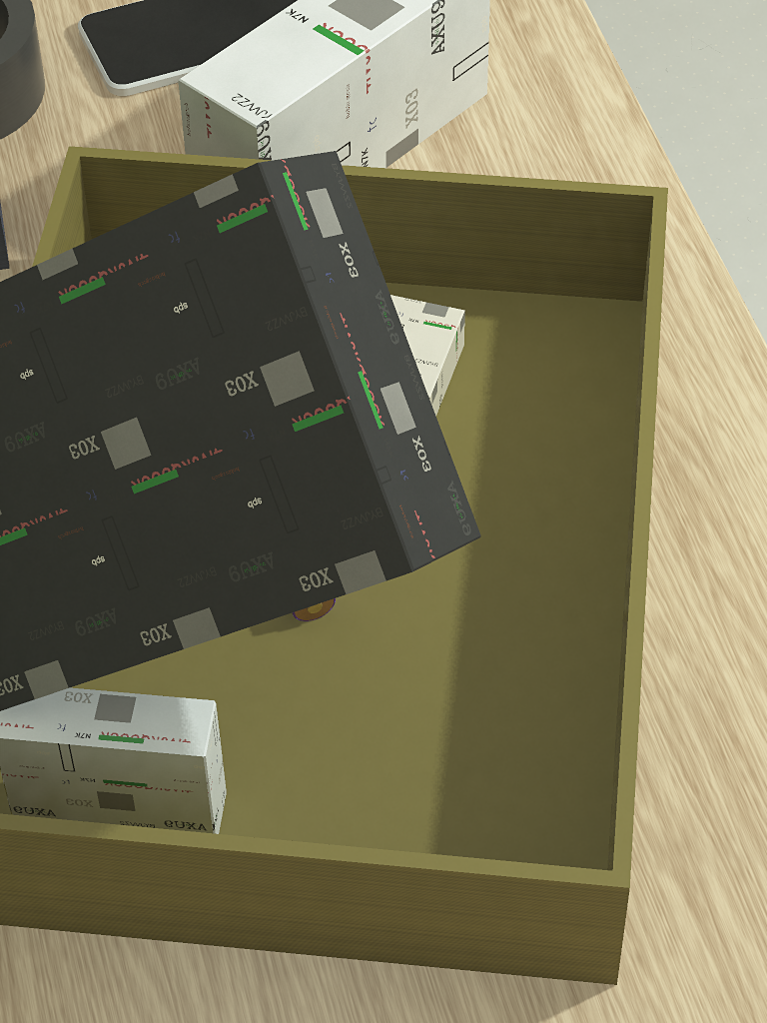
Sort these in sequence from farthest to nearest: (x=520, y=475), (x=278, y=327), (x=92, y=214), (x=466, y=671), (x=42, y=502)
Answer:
1. (x=92, y=214)
2. (x=520, y=475)
3. (x=466, y=671)
4. (x=42, y=502)
5. (x=278, y=327)

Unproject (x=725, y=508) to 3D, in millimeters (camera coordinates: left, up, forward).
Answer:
(-163, 2, 1115)

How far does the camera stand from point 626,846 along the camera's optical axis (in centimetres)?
90.6

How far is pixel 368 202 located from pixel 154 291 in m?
0.32

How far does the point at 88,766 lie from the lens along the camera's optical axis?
3.134ft

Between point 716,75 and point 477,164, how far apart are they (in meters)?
1.19

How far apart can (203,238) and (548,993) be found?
0.34 meters

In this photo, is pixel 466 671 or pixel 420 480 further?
pixel 466 671

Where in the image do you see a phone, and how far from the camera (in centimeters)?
(166, 38), 133.7 centimeters

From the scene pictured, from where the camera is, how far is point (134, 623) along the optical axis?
0.91 metres

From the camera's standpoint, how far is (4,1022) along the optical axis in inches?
37.12

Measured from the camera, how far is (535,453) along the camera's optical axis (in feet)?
3.73

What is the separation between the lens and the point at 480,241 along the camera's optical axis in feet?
3.88

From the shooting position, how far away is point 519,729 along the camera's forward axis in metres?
1.03

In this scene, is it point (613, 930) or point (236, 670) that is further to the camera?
point (236, 670)

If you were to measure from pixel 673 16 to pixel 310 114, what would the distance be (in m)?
1.36

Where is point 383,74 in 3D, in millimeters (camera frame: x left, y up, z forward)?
(0, 228, 1223)

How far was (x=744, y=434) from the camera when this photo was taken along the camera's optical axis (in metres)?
1.15
